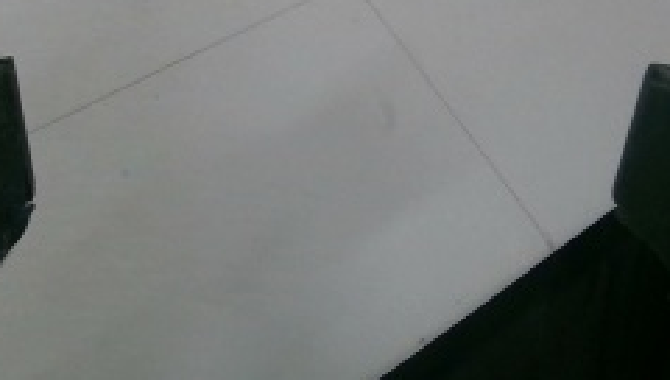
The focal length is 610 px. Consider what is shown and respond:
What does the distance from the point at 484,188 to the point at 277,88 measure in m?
0.070

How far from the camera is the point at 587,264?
187 millimetres

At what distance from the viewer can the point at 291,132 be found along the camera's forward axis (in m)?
0.180

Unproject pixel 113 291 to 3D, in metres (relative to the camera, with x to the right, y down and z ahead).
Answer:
(-0.058, 0.026, 0.156)

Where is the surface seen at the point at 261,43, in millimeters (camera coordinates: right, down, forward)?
(-24, -46, 187)

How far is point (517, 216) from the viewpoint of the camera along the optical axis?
0.187m

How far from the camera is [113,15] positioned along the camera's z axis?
0.180 meters

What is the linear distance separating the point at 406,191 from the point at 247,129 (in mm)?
50

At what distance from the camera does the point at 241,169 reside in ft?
0.570

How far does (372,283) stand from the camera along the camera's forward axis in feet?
0.564

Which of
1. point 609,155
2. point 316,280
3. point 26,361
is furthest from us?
point 609,155

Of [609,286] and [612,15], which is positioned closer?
[609,286]

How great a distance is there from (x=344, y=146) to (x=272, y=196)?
27 mm

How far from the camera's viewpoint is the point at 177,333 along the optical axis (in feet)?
0.514

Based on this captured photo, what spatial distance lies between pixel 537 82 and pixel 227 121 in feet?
0.338

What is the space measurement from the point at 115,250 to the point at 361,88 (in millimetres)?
88

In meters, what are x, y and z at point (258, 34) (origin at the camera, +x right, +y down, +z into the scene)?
(-0.025, -0.049, 0.188)

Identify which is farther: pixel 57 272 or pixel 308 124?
pixel 308 124

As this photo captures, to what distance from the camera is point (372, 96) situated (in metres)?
0.190

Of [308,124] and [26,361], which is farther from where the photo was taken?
[308,124]

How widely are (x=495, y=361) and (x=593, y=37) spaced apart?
117 millimetres

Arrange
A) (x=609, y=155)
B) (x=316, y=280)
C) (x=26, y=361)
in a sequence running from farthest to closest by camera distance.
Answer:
(x=609, y=155)
(x=316, y=280)
(x=26, y=361)

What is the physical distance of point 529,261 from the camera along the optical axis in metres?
0.184
